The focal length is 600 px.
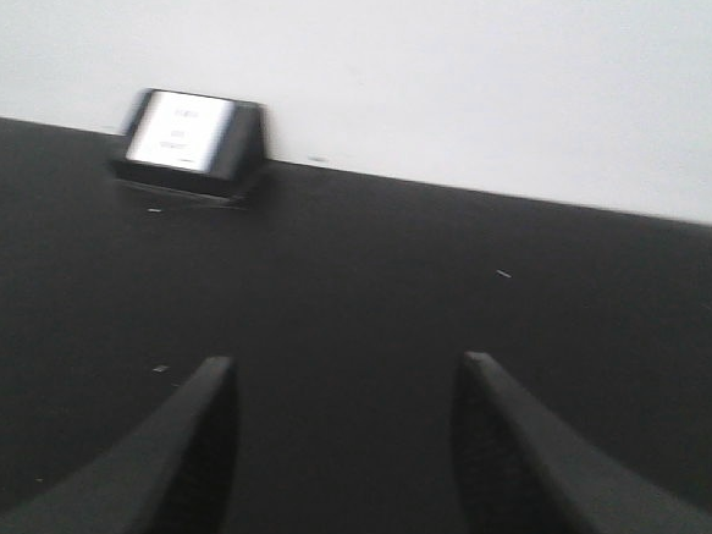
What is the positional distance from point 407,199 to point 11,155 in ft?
1.574

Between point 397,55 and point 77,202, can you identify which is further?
point 77,202

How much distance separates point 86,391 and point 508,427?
16.22 inches

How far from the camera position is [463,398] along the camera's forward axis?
4.52 inches

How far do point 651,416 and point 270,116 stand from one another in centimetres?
46.0

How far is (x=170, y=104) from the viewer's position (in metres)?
0.670

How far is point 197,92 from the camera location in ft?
2.193

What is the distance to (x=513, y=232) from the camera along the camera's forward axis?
589mm

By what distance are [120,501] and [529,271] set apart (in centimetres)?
50.6

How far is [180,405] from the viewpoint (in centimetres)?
9.4

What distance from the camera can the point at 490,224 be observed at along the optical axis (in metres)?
0.601

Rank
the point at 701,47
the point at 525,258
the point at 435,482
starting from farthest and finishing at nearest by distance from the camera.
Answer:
the point at 525,258 → the point at 701,47 → the point at 435,482

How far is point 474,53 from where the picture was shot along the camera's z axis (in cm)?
53.8

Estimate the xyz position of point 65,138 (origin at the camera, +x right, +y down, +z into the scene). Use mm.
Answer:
(-369, -163, 758)

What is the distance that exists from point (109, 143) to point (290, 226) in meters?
0.306

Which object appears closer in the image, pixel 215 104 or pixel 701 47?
pixel 701 47

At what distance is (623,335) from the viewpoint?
478 mm

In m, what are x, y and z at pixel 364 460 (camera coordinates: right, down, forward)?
(0.005, 0.123, 0.389)

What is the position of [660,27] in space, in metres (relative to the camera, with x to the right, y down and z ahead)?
(0.240, -0.189, 0.477)

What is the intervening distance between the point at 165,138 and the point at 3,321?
256 millimetres

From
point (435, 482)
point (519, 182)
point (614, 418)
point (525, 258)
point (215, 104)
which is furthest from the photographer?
point (215, 104)

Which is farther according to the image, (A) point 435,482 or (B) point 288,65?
(B) point 288,65

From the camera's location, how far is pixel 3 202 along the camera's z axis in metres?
0.638
